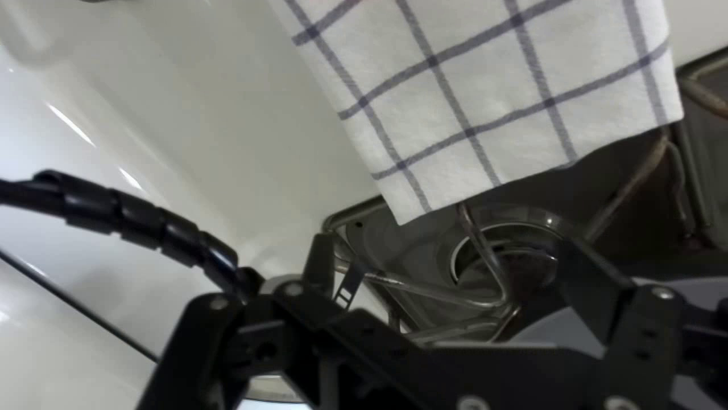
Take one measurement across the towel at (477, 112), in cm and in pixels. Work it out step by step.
Real size ≈ 15.4 cm
Edges: (336, 112), (683, 112)
Size in the image = 683 - 336 = 347 px
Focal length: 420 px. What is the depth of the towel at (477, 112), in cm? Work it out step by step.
Distance = focal length × real size / size in the image = 420 × 15.4 / 347 = 18.6 cm
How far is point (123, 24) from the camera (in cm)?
23.3
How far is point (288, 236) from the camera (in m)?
0.309
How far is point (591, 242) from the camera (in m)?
0.267
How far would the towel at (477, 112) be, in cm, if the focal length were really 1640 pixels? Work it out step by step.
Distance = focal length × real size / size in the image = 1640 × 15.4 / 347 = 72.8 cm
